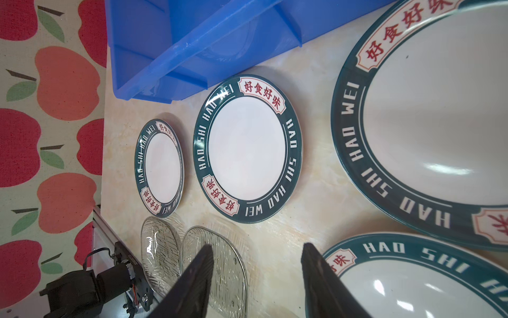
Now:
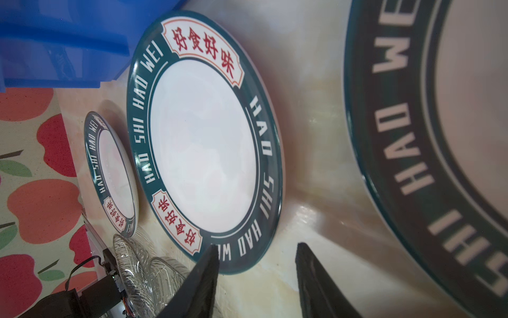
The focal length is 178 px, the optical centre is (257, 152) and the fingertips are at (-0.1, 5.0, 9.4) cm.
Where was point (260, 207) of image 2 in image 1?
[285, 177]
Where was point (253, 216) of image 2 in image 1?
[280, 184]
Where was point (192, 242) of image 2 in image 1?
[231, 208]
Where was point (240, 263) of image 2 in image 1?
[268, 213]
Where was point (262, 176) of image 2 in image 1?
[289, 159]
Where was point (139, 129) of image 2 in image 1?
[202, 133]
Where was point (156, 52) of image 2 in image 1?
[229, 90]
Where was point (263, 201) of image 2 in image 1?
[288, 173]
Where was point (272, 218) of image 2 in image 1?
[293, 181]
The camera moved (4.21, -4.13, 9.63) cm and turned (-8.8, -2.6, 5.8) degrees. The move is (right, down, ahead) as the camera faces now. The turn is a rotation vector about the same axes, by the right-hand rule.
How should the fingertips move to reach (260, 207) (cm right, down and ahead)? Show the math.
In image 1: (285, 177)
Lens distortion: small
Without the rotation = (285, 177) rotated by (8.8, 2.6, -5.8) degrees = (294, 146)
Shift in y = 146 − 207 = -61 px
Pixels from centre = 146 − 152 = -6 px
Depth = (focal length × move down − pixels from centre × move ahead) / shift = (178 × (-4.13) − (-6) × 9.63) / (-61) = (-735.14 − (-57.78)) / (-61) = -677.36 / (-61) = 11.1 cm
Right of the camera ≈ 0.2 cm
Down from the camera ≈ 3.2 cm
Offset = (right, down, depth) − fingertips = (0.2, 3.2, 11.1) − (-0.1, 5.0, 9.4) = (0.3, -1.8, 1.7) cm
Would closing now pinch that exact spot? no
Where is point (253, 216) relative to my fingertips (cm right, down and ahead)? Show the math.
In image 1: (280, 184)
Lens distortion: small
Without the rotation = (280, 184) rotated by (8.8, 2.6, -5.8) degrees = (290, 154)
Shift in y = 154 − 216 = -62 px
Pixels from centre = 154 − 152 = 2 px
Depth = (focal length × move down − pixels from centre × move ahead) / shift = (178 × (-4.13) − 2 × 9.63) / (-62) = (-735.14 − 19.26) / (-62) = -754.4 / (-62) = 12.2 cm
Right of the camera ≈ -0.3 cm
Down from the camera ≈ 4.1 cm
Offset = (right, down, depth) − fingertips = (-0.3, 4.1, 12.2) − (-0.1, 5.0, 9.4) = (-0.2, -0.9, 2.8) cm
Would closing now pinch that exact spot? no
